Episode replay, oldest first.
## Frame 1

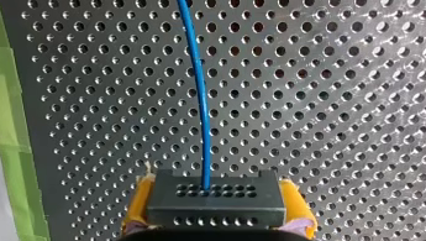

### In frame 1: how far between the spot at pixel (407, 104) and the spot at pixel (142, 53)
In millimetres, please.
Around 241 mm

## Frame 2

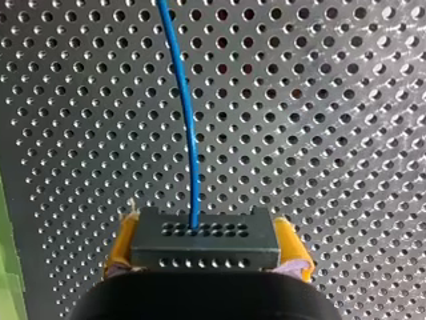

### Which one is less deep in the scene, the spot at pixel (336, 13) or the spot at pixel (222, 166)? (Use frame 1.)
The spot at pixel (336, 13)

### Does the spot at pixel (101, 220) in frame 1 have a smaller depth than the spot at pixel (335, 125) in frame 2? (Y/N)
N

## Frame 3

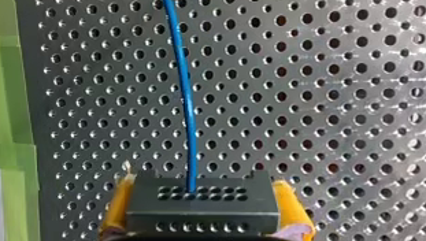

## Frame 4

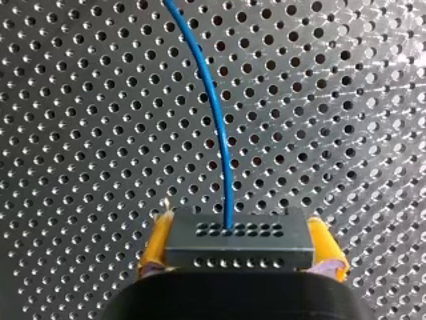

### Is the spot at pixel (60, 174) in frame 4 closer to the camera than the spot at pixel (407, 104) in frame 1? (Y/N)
N

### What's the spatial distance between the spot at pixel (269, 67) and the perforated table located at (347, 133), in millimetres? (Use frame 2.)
Around 86 mm

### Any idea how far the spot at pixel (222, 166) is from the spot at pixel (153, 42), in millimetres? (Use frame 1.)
Around 140 mm

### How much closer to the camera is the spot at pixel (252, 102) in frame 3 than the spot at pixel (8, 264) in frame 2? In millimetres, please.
98 mm

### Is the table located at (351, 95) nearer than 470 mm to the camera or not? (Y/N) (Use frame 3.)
Y

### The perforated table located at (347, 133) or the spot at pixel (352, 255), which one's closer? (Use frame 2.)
The perforated table located at (347, 133)

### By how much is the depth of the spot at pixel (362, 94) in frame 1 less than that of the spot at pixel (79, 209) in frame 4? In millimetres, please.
56 mm

